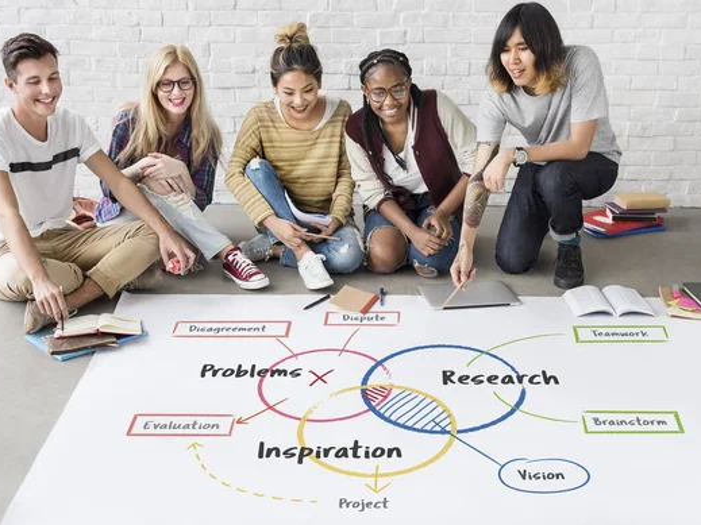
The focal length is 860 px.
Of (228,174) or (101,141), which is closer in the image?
(228,174)

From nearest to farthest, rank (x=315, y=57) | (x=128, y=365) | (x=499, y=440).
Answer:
(x=499, y=440), (x=128, y=365), (x=315, y=57)

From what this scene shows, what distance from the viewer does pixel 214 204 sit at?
393cm

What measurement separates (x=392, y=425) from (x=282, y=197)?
47.9 inches

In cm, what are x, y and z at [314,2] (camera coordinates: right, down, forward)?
(-16, -111, 364)

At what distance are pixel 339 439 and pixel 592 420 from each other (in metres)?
0.62

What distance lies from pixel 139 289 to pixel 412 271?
96cm

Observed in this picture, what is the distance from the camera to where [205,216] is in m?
3.76

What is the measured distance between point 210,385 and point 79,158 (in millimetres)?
1066

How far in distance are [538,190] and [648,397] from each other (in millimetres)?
1042

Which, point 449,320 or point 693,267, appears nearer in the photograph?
point 449,320

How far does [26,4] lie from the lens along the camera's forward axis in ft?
12.1

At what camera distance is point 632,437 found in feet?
6.62

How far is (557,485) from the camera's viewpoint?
184 centimetres

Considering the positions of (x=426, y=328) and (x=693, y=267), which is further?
(x=693, y=267)

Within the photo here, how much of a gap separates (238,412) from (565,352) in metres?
0.94

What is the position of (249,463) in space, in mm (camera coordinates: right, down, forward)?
(-229, 455, 1935)

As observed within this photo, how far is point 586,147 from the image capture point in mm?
2834

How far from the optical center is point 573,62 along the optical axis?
2.81 metres

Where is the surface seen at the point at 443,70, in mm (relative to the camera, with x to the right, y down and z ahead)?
(405, -833, 3728)

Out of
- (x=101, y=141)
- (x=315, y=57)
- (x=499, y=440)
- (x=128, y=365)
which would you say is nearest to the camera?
(x=499, y=440)

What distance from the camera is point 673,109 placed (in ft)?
12.3

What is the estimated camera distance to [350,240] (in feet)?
9.96
